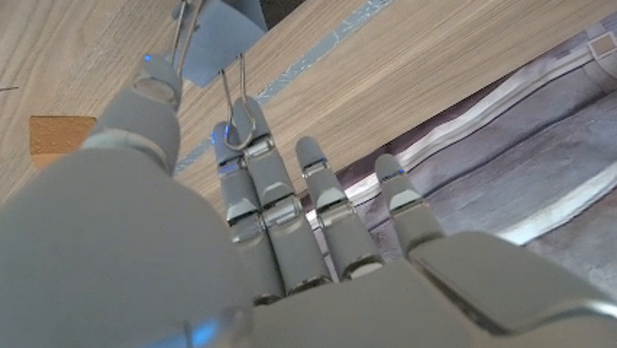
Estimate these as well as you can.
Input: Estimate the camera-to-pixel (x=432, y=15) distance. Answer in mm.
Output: 349
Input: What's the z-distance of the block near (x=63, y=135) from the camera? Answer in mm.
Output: 290
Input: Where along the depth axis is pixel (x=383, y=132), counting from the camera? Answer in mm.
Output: 530
